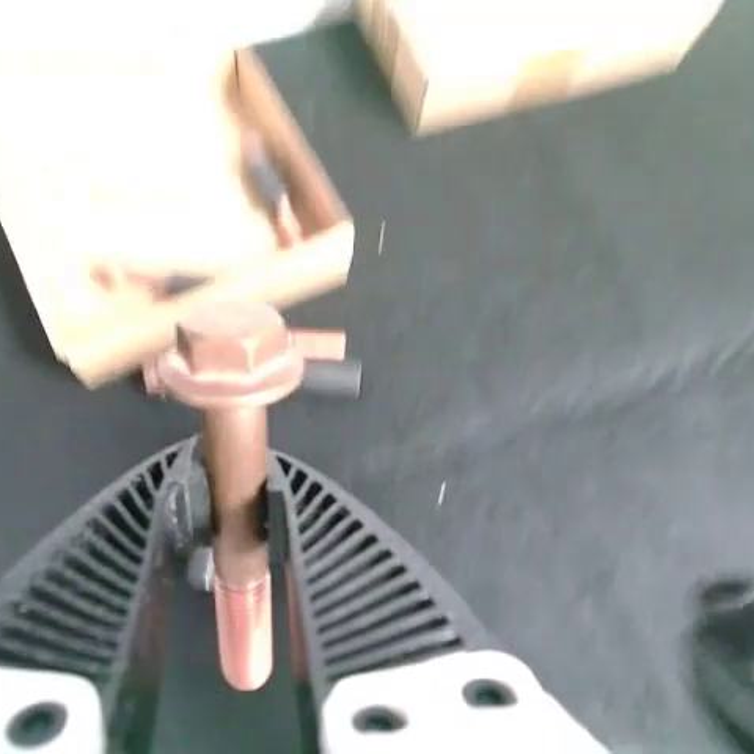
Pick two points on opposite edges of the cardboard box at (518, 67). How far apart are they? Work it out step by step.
Physical size ≈ 17.6 cm
Edges: (380, 67), (676, 67)
Size in the image = 676 - 380 = 296 px
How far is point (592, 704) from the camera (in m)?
0.32
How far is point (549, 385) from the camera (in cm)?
36.2
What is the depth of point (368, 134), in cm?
40.3
